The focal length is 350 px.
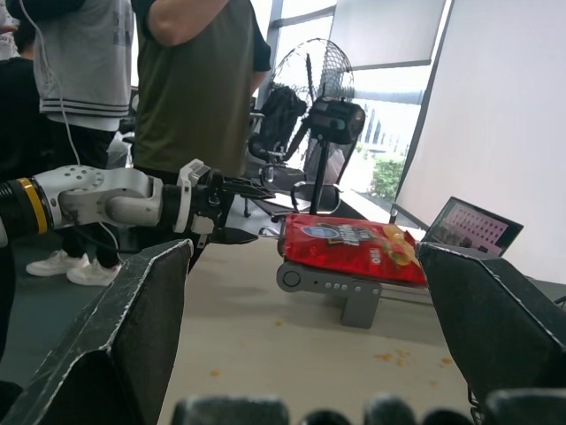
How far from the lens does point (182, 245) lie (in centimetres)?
9.1

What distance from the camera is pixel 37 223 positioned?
35.1cm

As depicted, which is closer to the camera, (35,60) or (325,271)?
(325,271)

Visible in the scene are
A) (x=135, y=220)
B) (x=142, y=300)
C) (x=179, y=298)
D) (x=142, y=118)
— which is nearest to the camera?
(x=142, y=300)

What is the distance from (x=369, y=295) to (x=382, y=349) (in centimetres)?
6.6

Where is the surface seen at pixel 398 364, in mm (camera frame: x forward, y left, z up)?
(402, -135, -175)

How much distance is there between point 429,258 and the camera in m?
0.097

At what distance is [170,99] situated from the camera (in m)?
0.892

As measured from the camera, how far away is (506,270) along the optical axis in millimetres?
73

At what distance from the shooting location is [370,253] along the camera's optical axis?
0.465 meters

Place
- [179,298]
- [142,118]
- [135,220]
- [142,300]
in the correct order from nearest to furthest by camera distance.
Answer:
[142,300]
[179,298]
[135,220]
[142,118]

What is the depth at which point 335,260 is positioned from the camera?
17.81 inches

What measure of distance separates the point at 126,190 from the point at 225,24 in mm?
681

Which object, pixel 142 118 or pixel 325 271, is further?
pixel 142 118

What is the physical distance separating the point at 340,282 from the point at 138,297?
1.318ft

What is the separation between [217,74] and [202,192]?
57.8 cm

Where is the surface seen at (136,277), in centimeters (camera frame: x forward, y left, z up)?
(7.1, 2.9, -1.3)

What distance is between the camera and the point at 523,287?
68 mm

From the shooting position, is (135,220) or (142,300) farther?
(135,220)

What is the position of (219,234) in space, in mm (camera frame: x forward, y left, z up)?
(505, 87, -32)

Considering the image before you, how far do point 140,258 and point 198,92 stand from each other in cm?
89.8

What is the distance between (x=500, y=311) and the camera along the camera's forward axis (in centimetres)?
6.9

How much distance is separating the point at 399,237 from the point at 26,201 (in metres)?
0.473
